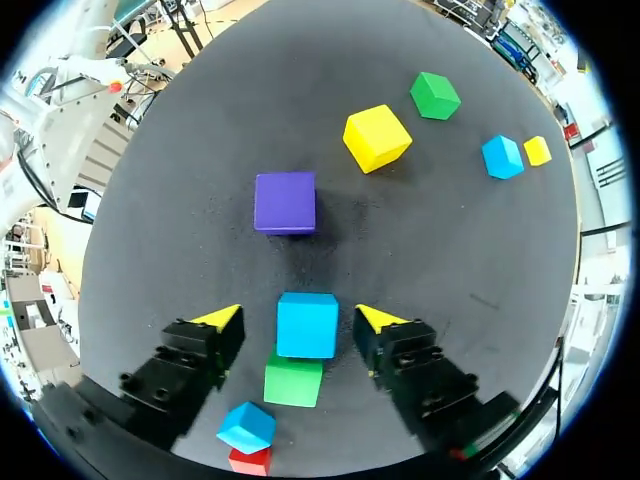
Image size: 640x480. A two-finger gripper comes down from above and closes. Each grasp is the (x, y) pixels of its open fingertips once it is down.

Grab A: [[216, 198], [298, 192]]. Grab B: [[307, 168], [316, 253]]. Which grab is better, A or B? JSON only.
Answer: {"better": "B", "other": "finger_hits_object"}

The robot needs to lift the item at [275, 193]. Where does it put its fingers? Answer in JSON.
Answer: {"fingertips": [[247, 210], [332, 209]]}

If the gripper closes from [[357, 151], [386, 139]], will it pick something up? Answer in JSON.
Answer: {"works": false, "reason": "too_narrow"}

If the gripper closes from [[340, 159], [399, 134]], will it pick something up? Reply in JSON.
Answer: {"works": true}

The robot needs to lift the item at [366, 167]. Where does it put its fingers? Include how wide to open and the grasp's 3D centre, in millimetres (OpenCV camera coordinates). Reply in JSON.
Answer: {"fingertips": [[327, 173], [408, 126]], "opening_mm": 76, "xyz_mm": [44, -58, 128]}

